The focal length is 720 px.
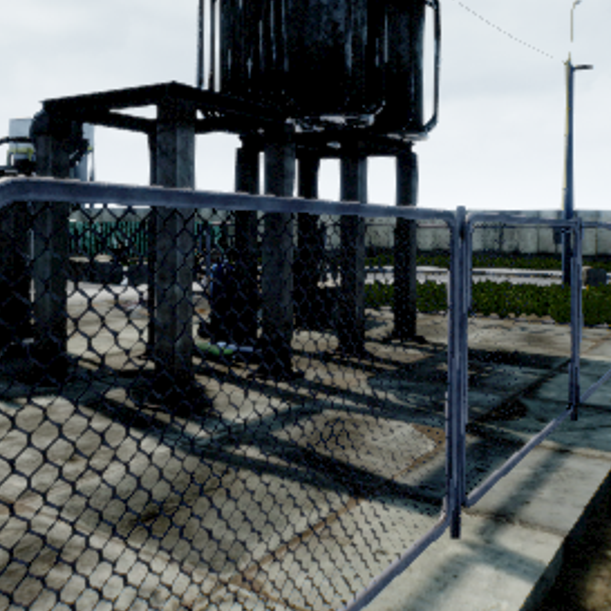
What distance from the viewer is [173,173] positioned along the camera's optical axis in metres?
7.76

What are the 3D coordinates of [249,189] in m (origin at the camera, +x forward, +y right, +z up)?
(12.54, -1.04, 2.13)

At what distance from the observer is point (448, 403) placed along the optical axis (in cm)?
485

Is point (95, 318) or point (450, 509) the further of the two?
point (95, 318)

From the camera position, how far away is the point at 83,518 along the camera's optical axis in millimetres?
5079

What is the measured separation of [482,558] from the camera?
188 inches

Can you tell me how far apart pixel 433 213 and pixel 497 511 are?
8.10ft

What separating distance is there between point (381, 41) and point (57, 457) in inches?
311

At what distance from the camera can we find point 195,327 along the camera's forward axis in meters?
14.6

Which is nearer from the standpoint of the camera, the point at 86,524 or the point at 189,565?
the point at 189,565

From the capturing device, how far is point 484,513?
5.50 metres

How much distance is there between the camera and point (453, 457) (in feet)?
16.0

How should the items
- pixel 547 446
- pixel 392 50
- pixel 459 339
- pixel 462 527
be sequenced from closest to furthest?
pixel 459 339, pixel 462 527, pixel 547 446, pixel 392 50

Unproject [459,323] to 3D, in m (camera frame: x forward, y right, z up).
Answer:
(4.86, 0.99, -0.09)

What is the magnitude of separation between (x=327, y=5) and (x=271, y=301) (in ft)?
15.6

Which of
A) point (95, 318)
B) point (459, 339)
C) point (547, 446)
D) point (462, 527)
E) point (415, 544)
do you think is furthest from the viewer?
point (95, 318)

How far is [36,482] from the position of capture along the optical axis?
5714 millimetres

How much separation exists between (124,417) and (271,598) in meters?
4.00

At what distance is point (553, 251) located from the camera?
49527mm

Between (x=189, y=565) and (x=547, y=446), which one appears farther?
(x=547, y=446)

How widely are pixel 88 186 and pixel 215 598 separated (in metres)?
2.86

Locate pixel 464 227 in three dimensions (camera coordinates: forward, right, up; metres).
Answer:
(4.80, 1.02, 0.54)

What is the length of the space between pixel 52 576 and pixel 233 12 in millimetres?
9212
